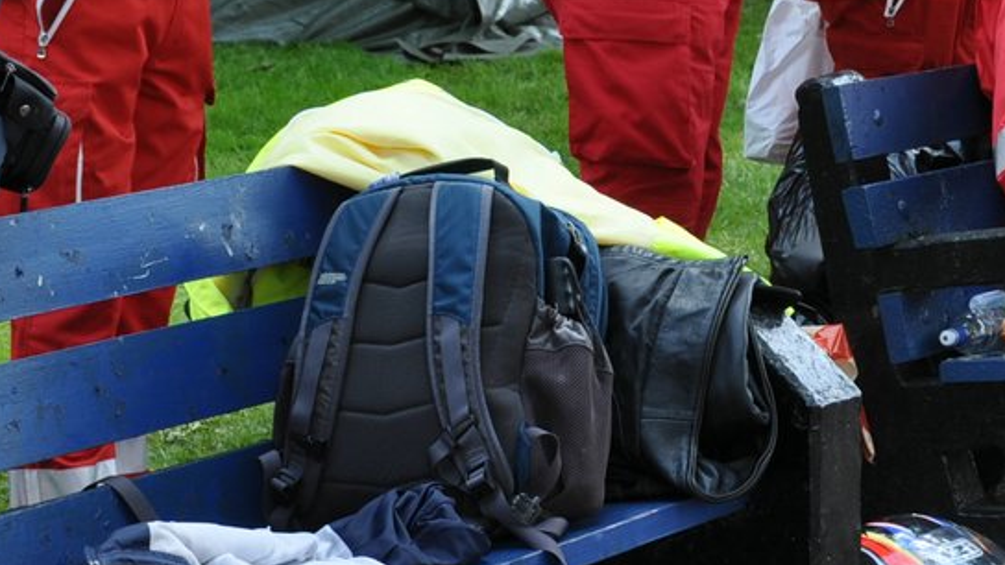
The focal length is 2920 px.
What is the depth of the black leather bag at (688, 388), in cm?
414.5
